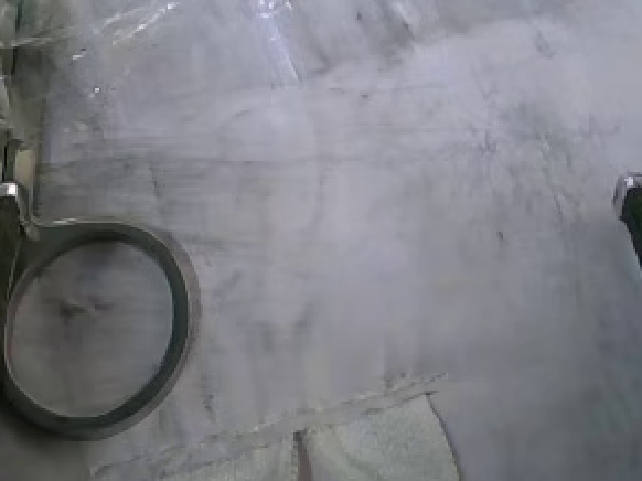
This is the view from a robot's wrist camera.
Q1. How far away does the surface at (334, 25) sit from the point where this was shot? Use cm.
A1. 12.1

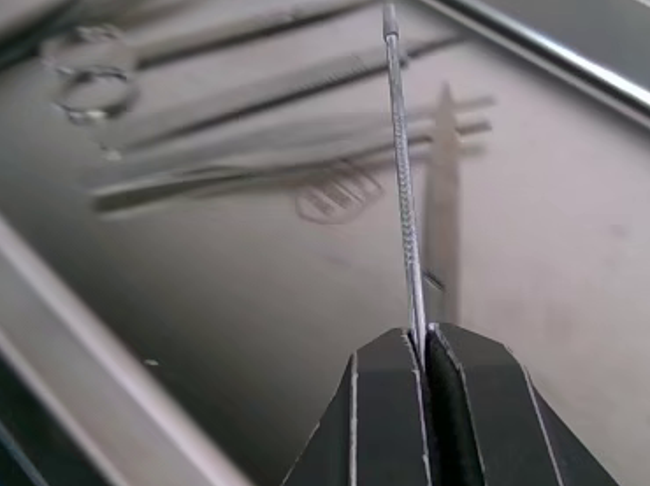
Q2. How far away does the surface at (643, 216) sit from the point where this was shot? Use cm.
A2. 18.9

